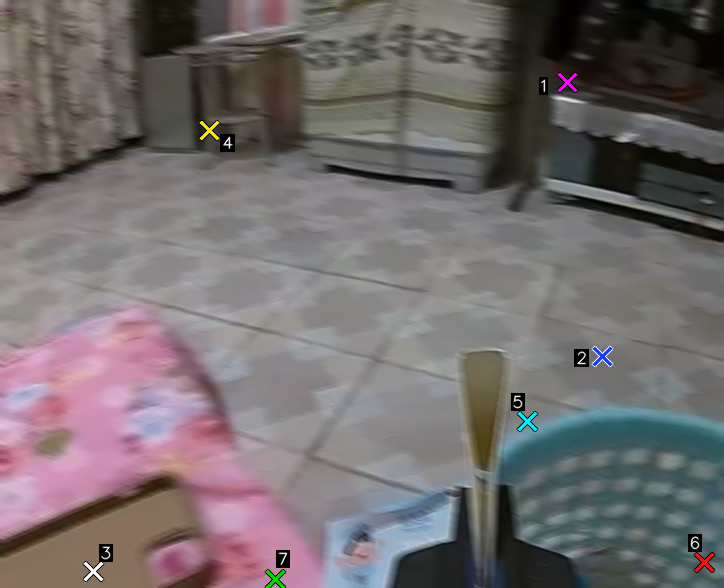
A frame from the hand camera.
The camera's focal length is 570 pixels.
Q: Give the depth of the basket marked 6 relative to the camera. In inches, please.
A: 11.8 in
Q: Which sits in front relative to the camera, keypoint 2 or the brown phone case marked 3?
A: the brown phone case marked 3
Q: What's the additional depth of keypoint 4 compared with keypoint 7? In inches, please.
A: 90.4 in
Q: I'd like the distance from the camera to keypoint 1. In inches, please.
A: 74.7 in
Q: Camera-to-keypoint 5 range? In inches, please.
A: 39.3 in
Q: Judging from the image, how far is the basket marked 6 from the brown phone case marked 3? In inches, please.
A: 14.9 in
